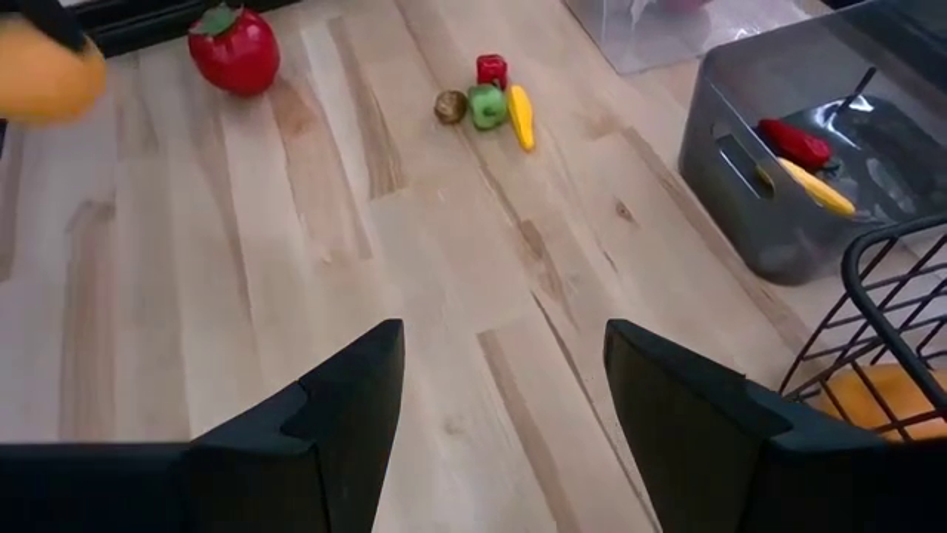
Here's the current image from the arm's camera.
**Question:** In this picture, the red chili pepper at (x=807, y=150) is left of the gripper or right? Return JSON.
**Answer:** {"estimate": "right"}

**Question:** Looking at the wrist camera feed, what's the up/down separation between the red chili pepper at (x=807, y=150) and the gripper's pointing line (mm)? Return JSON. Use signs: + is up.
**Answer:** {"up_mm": 13}

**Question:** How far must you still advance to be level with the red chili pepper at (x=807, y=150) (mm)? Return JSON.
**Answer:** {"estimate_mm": 239}

